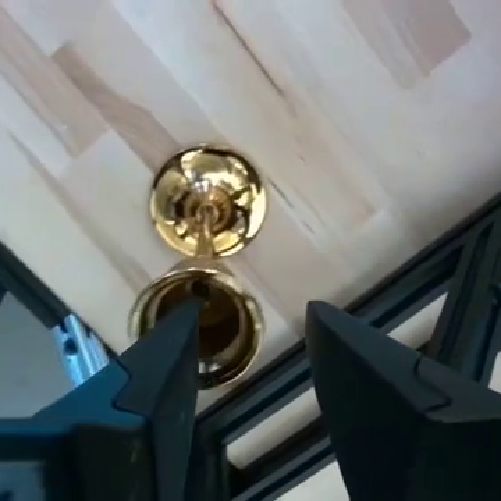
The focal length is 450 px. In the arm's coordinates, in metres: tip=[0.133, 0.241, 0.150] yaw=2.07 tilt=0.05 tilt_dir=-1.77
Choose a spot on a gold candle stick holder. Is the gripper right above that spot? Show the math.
Gold candle stick holder: pixel (209, 202)
Spot straight below the gripper: (249, 194)
Offset right in the image ~ -0.022 m
Offset up in the image ~ -0.004 m
Image right, in the arm's axes = (cos(yaw), sin(yaw)) = (cos(2.07), sin(2.07)) = (-0.479, 0.878)
Image up, in the arm's axes = (-sin(yaw), cos(yaw)) = (-0.878, -0.479)
Move = offset right * image right + offset up * image up = -0.022 * (-0.479, 0.878) + (-0.004) * (-0.878, -0.479) = (0.014, -0.017) m
New position = tip + move = (0.133, 0.241) + (0.014, -0.017) = (0.147, 0.224) m
Length of the move = sqrt(0.014**2 + (-0.017)**2) = 0.022 m
Lined up (within 0.02 m)? 0.022 >= 0.02, so no
